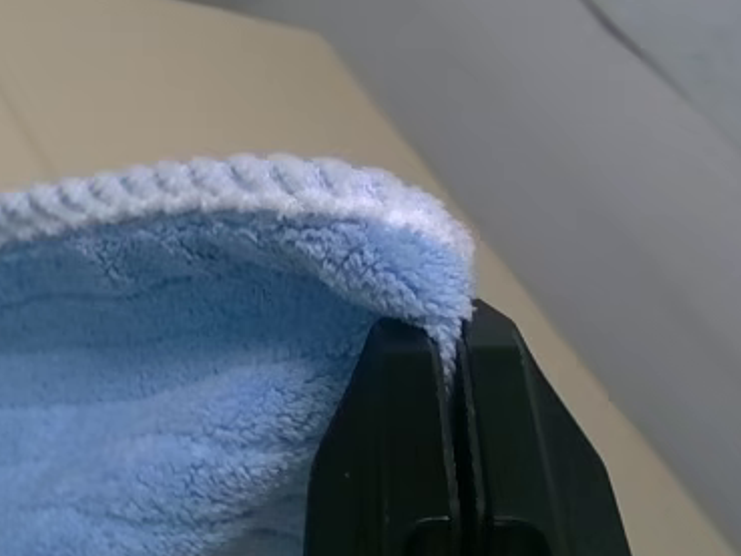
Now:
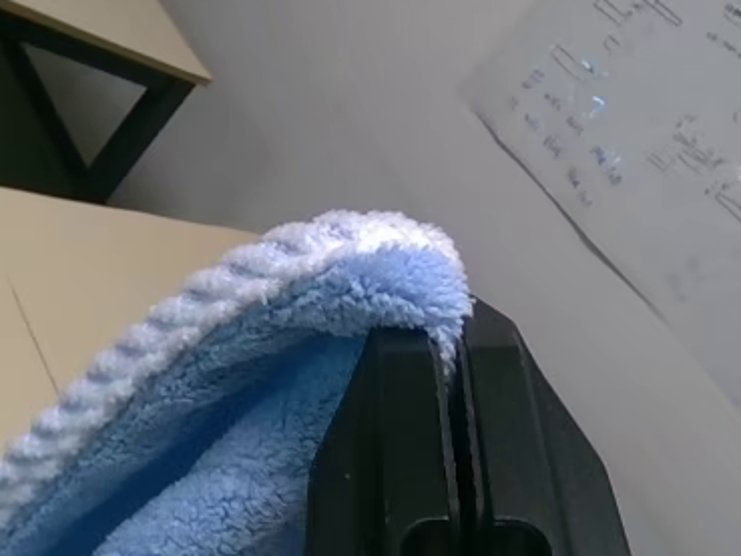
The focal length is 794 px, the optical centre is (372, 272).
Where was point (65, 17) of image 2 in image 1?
out of view
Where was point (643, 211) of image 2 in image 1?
out of view
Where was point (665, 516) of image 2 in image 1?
[690, 307]
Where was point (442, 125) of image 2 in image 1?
out of view
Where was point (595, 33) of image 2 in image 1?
out of view
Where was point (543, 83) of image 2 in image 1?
out of view
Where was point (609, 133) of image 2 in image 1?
out of view
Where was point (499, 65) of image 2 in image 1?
out of view
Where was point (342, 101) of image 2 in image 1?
out of view
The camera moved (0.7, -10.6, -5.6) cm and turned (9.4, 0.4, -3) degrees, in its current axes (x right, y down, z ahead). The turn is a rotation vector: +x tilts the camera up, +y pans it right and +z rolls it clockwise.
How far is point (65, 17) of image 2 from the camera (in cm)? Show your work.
In image 1: out of view, so can't triangulate
Depth ≈ 98.2 cm
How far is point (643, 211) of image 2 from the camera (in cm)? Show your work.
In image 1: out of view, so can't triangulate
Depth ≈ 122.9 cm
